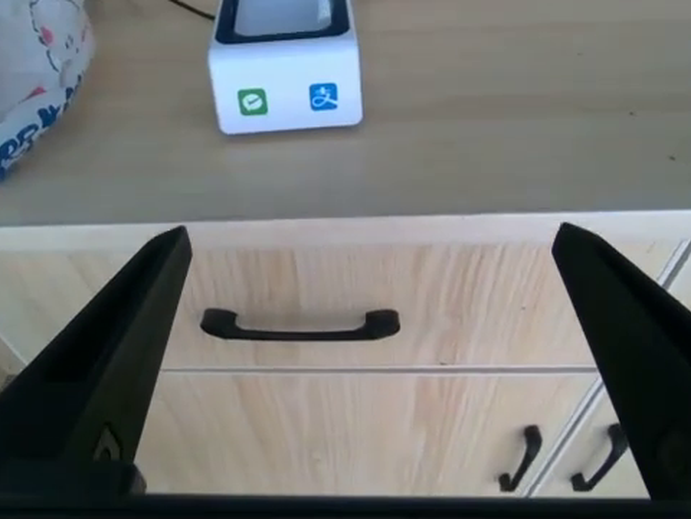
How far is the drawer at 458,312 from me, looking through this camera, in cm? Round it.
Approximately 31 cm.
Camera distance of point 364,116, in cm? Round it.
Approximately 32 cm.
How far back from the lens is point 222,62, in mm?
Approximately 269 mm.
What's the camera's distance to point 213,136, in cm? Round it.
Approximately 31 cm.
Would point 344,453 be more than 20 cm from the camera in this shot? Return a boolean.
True
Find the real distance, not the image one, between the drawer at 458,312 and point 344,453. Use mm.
Approximately 228 mm.
